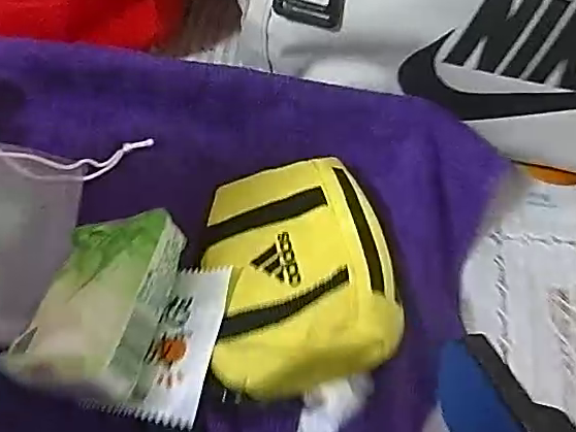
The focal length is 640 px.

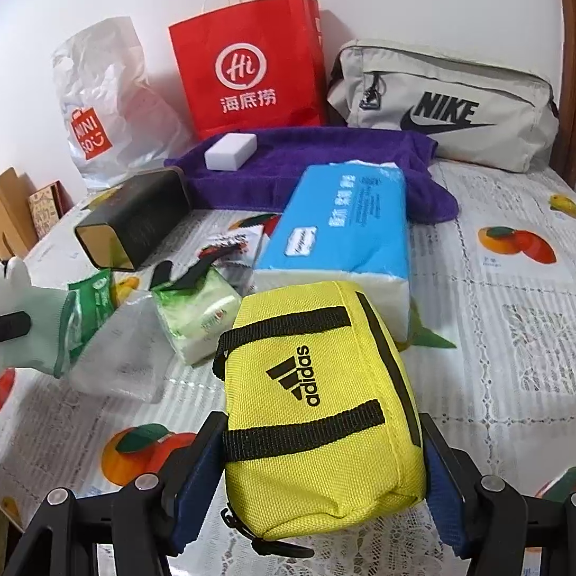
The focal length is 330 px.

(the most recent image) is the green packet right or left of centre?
Left.

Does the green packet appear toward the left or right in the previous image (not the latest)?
Left.

